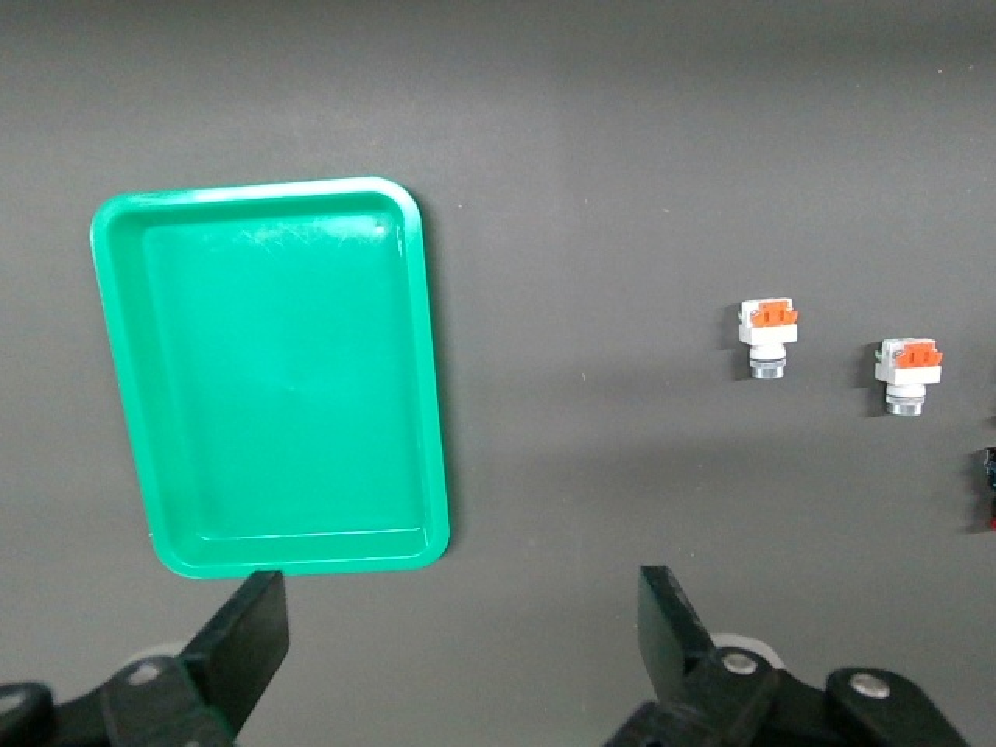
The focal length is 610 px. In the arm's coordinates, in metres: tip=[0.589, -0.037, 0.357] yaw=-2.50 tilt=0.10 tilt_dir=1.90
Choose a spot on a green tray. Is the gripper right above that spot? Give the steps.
Green tray: pixel (268, 304)
Going straight down, the gripper lands at: (503, 376)
Gap right in the picture ≈ -0.198 m
Gap up in the picture ≈ 0.066 m
Picture right, in the arm's axes = (cos(yaw), sin(yaw)) = (cos(-2.50), sin(-2.50)) = (-0.801, -0.598)
Picture up, in the arm's axes = (-sin(yaw), cos(yaw)) = (0.598, -0.801)
Move = gap right * picture right + gap up * picture up = -0.198 * (-0.801, -0.598) + 0.066 * (0.598, -0.801) = (0.198, 0.066) m
New position = tip + move = (0.589, -0.037) + (0.198, 0.066) = (0.787, 0.029) m
Length of the move = sqrt(0.198^2 + 0.066^2) = 0.209 m
Lined up (within 0.02 m)? 0.209 >= 0.02, so no
